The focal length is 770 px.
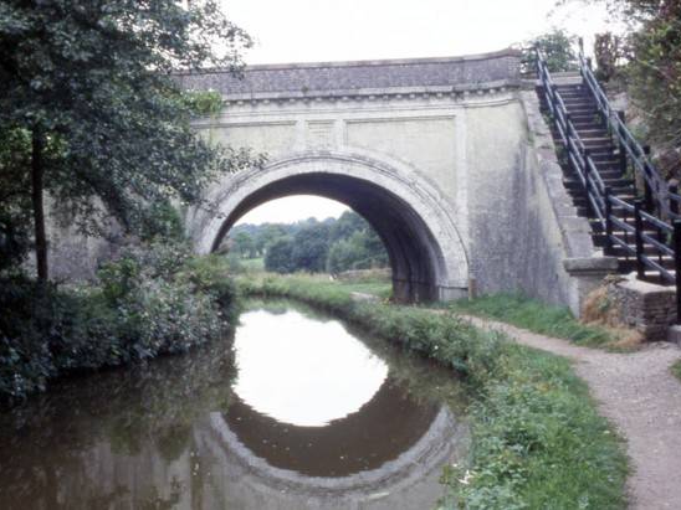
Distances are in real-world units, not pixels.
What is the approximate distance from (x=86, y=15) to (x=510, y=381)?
5.07 metres

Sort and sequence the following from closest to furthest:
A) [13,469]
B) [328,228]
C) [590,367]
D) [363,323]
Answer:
[13,469] < [590,367] < [363,323] < [328,228]

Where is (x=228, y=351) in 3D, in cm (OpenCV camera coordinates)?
(-193, 167, 1332)

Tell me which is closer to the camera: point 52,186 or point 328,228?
point 52,186

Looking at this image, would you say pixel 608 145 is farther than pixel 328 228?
No

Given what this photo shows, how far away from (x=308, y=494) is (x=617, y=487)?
7.69 feet

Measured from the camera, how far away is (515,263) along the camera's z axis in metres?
15.1

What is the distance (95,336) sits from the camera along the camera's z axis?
10.1 metres

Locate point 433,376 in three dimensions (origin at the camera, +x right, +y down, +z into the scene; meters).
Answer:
(1.17, 1.54, 9.79)

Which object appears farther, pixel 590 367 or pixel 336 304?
pixel 336 304

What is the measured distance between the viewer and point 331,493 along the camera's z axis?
553cm

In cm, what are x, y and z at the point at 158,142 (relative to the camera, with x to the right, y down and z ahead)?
(-198, -123, 842)

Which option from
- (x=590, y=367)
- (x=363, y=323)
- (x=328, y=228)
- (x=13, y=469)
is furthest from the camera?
(x=328, y=228)

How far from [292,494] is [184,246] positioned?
9.27 meters

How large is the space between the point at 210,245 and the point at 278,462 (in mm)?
9606

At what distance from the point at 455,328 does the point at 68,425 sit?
4900 millimetres

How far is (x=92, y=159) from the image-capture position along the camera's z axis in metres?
7.66

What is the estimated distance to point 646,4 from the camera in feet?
23.3

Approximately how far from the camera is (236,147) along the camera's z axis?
15.6 m

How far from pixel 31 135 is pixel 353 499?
18.6ft

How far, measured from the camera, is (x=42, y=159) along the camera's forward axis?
30.8 feet

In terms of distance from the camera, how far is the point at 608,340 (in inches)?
325

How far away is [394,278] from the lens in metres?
23.3
